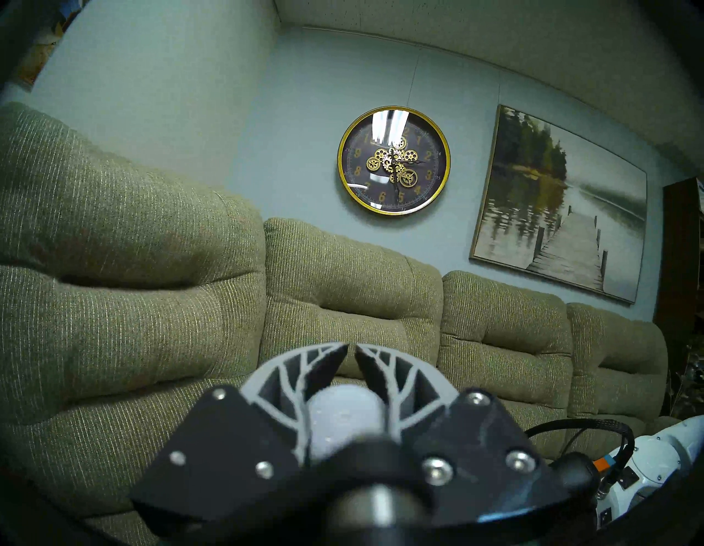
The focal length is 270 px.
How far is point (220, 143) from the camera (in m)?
1.31
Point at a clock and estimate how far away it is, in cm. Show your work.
Pixel: (392, 154)
Opposite edges: (337, 160), (450, 160)
Apparent span = 450 - 337 = 113 px
Physical span ~ 59.4 cm
Distance from the camera = focal length * physical span / apparent span = 270 * 59.4 / 113 = 141.9 cm
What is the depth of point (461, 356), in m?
0.97
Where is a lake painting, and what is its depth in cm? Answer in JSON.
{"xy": [563, 207], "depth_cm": 137.9}
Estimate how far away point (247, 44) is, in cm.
122.3
